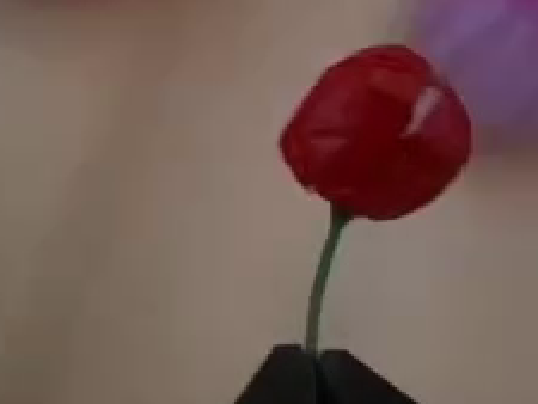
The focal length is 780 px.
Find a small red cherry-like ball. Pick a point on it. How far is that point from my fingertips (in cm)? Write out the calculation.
Where the fingertips would meet: pixel (311, 390), depth: about 11.0 cm
Small red cherry-like ball: pixel (376, 132), depth: about 10.5 cm
Ahead = object depth - fingertip depth = 10.5 - 11.0 = -0.5 cm
Right of the fingertips: about 0.8 cm
Down from the fingertips: about -3.6 cm
Straight-line distance = sqrt(ahead^2 + right^2 + down^2) = sqrt((-0.5)^2 + 0.8^2 + (-3.6)^2) = 3.7 cm
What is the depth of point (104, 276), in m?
0.189
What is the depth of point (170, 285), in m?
0.188
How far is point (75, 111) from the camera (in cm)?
19.8
